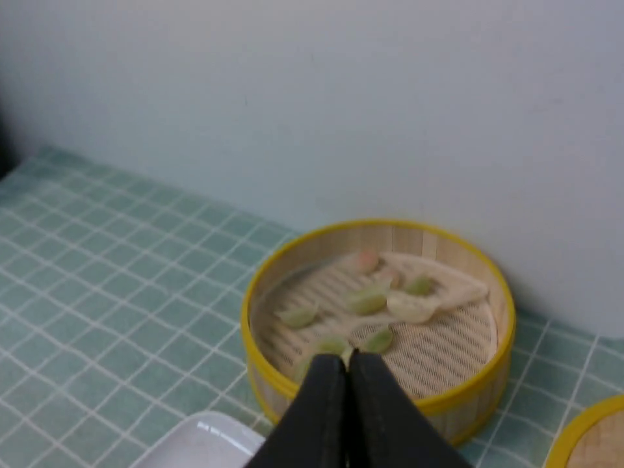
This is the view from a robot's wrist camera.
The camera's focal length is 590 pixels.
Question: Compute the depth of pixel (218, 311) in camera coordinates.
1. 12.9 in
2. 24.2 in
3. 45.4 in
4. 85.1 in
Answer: 2.

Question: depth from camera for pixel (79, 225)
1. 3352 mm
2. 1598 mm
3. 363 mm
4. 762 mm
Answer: 4.

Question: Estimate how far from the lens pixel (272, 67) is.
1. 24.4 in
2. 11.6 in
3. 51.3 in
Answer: 1.

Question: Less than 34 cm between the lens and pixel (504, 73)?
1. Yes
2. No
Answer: 2.

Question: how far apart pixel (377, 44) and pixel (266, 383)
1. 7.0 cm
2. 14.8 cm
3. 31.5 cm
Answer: 3.

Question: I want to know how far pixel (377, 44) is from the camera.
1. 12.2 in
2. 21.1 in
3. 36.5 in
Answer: 2.

